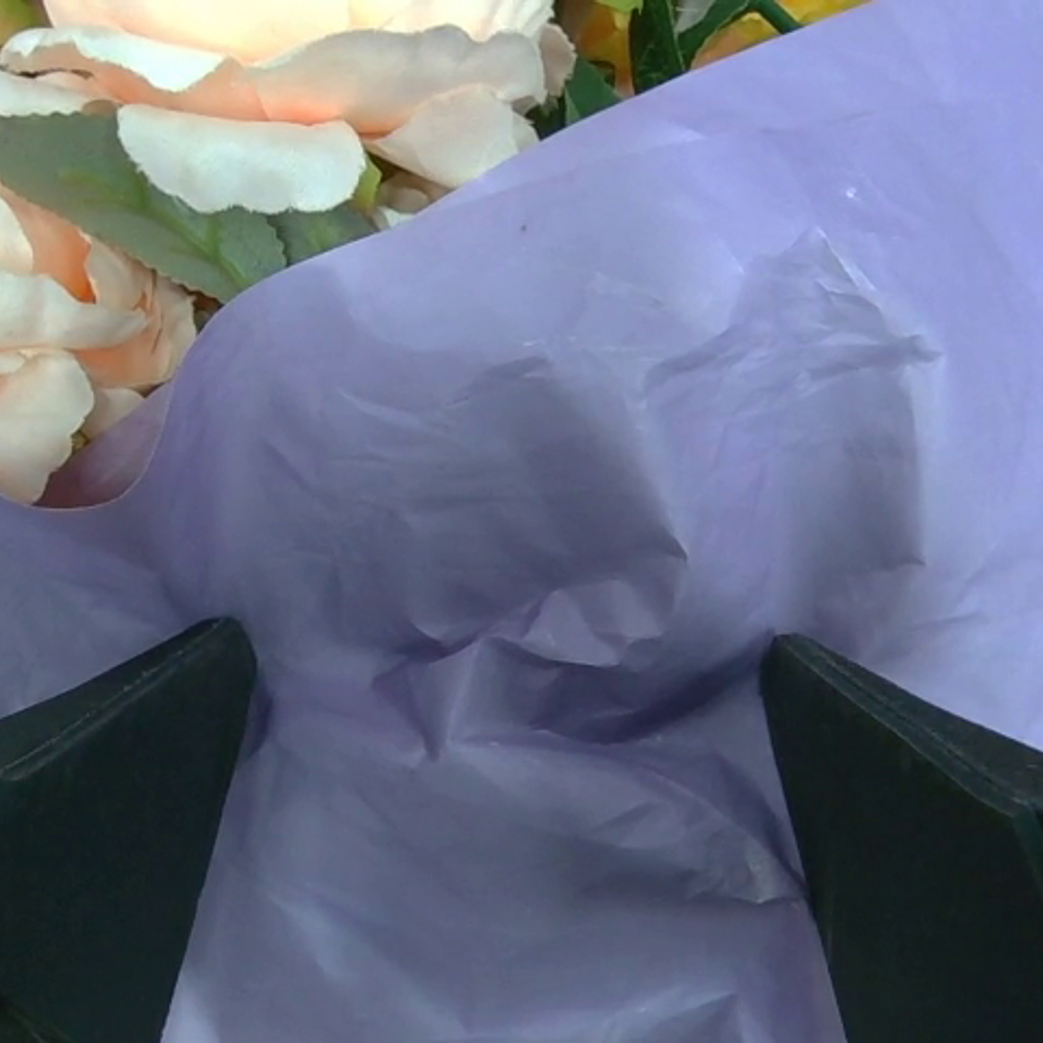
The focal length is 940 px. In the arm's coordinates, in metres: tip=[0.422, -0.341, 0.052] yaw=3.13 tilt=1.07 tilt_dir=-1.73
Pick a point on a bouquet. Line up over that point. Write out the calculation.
Bouquet: pixel (529, 346)
Where the gripper would land: (492, 647)
Offset right in the image: about -0.006 m (as if seen from straight overhead; perspective puts the point's pixel right of the landing spot)
Offset up in the image: about 0.034 m
Image right, in the arm's axes = (cos(yaw), sin(yaw)) = (cos(3.13), sin(3.13)) = (-1.000, 0.012)
Image up, in the arm's axes = (-sin(yaw), cos(yaw)) = (-0.012, -1.000)
Move = offset right * image right + offset up * image up = -0.006 * (-1.000, 0.012) + 0.034 * (-0.012, -1.000) = (0.006, -0.034) m
New position = tip + move = (0.422, -0.341) + (0.006, -0.034) = (0.428, -0.375) m
Length of the move = sqrt(0.006^2 + (-0.034)^2) = 0.035 m
Lined up before the move (within 0.02 m)? 0.035 >= 0.02, so no
